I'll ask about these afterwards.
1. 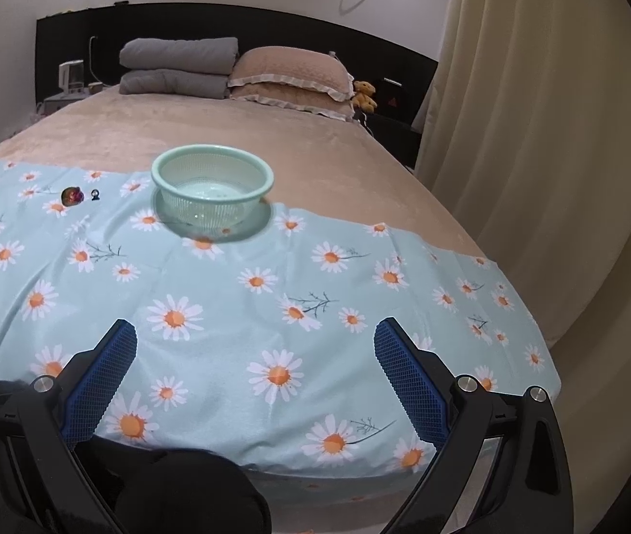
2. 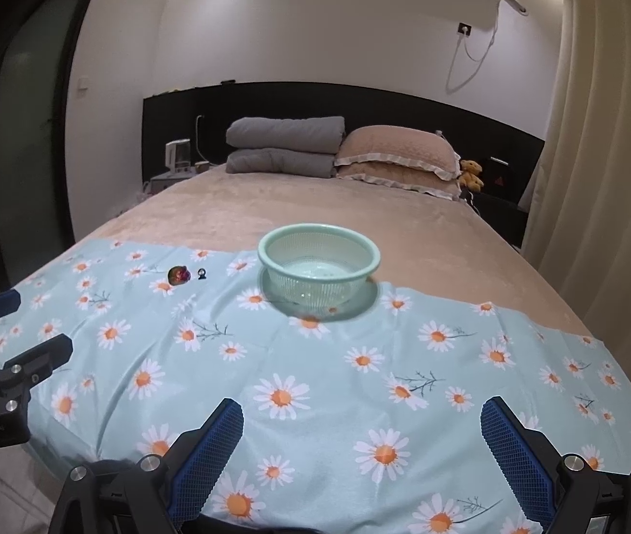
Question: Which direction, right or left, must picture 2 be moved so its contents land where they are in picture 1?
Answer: Left

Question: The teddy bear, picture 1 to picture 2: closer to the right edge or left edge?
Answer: Right edge

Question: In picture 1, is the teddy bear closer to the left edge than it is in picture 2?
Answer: Yes

